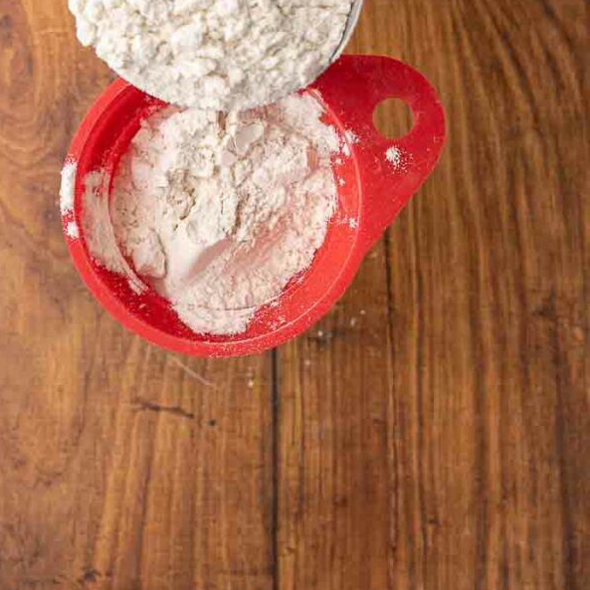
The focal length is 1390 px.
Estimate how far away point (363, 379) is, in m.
0.432
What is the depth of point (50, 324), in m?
0.432
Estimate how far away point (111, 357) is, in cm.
43.2
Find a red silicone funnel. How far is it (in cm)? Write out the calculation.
Pixel: (346, 233)
Edge pixels: (87, 282), (442, 129)
Apparent size = √((442 − 87)² + (282 − 129)²) = 387 px
Actual size ≈ 11.0 cm
Distance = focal length × actual size ÷ apparent size = 1390 × 11.0 ÷ 387 = 39.5 cm
